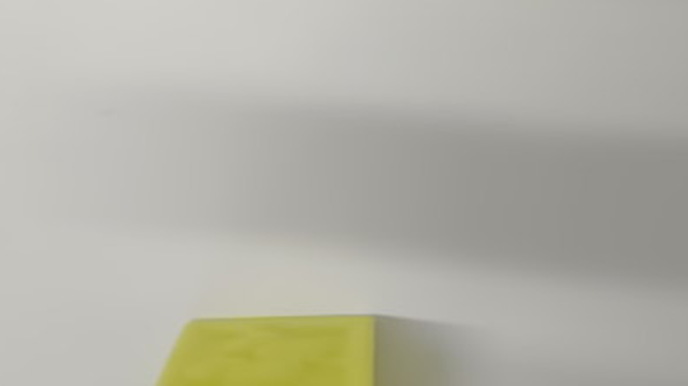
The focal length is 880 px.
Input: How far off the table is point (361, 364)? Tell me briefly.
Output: Measured up from the table, point (361, 364) is at 0.03 m.
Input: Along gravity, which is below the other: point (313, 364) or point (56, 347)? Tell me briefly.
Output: Of point (313, 364) and point (56, 347), point (56, 347) is lower.
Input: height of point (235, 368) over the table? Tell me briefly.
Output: Point (235, 368) is 0.03 m above the table.
